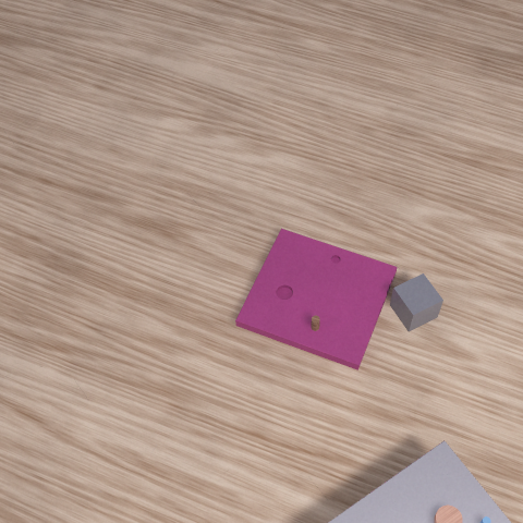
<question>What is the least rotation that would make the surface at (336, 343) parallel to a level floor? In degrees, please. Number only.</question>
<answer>0</answer>
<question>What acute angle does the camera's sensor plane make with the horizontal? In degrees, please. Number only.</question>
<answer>33</answer>
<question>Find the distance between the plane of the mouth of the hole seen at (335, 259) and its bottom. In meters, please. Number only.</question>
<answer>0.003</answer>
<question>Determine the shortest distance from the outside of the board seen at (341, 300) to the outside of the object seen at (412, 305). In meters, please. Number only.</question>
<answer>0.004</answer>
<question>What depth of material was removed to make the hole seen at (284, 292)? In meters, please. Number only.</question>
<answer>0.004</answer>
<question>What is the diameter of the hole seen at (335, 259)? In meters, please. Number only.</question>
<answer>0.007</answer>
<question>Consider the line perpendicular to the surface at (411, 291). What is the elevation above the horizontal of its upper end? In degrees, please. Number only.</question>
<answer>90</answer>
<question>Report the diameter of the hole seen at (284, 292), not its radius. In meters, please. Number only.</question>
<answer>0.013</answer>
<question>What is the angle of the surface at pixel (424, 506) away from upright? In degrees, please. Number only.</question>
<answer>90</answer>
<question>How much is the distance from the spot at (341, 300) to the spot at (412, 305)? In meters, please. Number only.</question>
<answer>0.054</answer>
